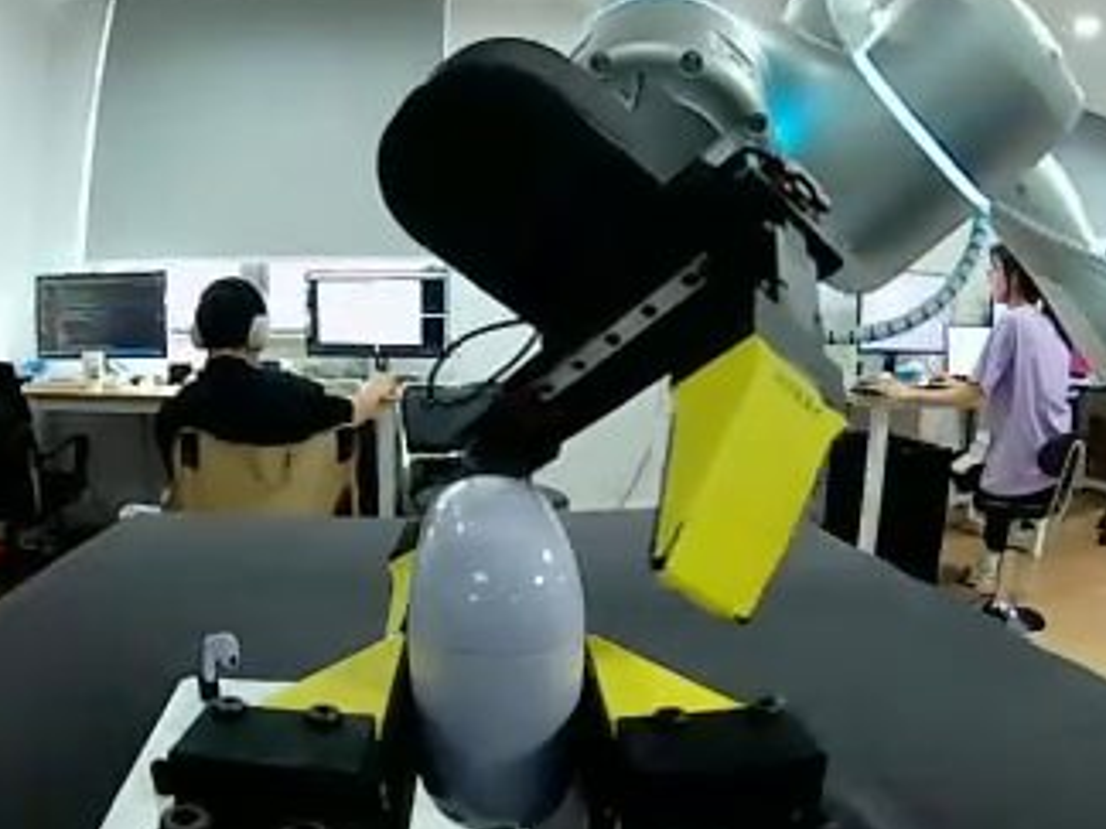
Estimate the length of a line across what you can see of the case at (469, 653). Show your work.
Actual size ≈ 2.5 cm
Edges: (407, 653), (585, 653)
Apparent size = 585 - 407 = 178 px
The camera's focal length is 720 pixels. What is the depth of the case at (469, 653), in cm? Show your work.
Depth = focal length × actual size / apparent size = 720 × 2.5 / 178 = 10.1 cm
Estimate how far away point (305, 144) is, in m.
2.75
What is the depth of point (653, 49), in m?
0.24
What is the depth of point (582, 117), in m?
0.18
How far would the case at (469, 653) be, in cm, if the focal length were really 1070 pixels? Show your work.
Depth = focal length × actual size / apparent size = 1070 × 2.5 / 178 = 15.0 cm
